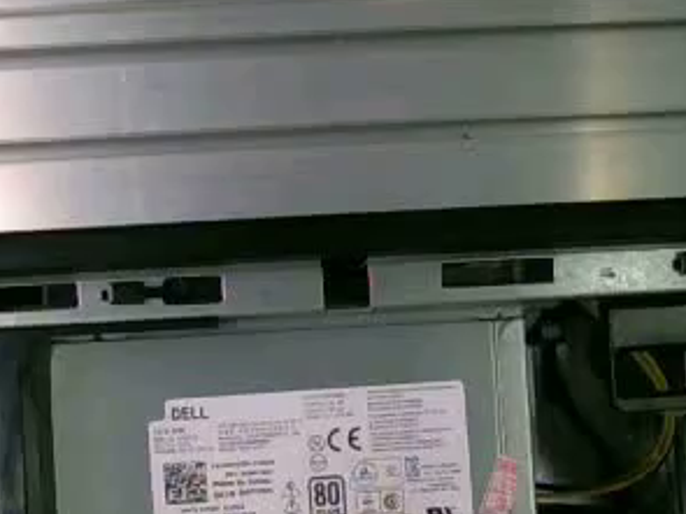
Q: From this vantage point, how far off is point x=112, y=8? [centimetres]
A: Approximately 39.9 cm
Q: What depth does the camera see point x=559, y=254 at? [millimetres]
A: Approximately 222 mm
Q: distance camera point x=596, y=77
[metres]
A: Approximately 0.411 m
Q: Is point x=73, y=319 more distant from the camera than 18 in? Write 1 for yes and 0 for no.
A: 0
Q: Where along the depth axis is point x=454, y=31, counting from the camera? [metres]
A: Approximately 0.409 m
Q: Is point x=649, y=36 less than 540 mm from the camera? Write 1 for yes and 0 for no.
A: 1
